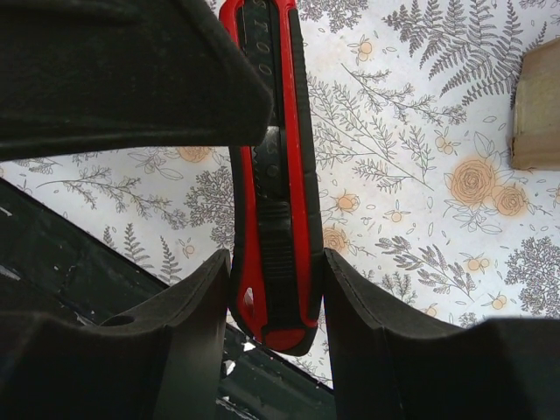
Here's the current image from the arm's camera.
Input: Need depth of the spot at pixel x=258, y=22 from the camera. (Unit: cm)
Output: 11.3 cm
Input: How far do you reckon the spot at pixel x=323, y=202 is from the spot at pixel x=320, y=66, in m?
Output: 0.117 m
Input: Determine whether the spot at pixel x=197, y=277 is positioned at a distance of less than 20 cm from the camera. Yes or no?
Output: yes
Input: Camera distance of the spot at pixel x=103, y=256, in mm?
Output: 303 mm
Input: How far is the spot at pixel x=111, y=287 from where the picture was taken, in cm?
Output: 30.7 cm
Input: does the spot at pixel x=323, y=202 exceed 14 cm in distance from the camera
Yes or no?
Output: yes
